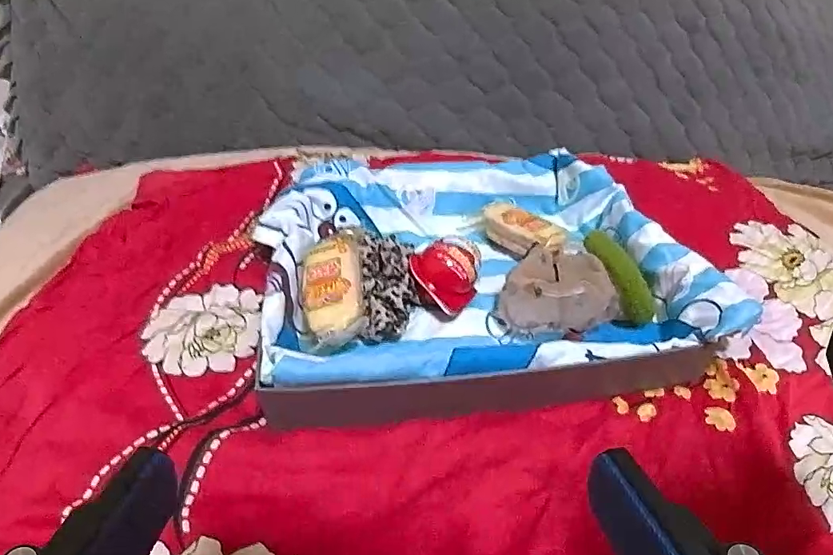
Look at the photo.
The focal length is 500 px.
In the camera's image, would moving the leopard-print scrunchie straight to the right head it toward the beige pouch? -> yes
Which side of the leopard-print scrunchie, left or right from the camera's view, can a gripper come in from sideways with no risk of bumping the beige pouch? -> left
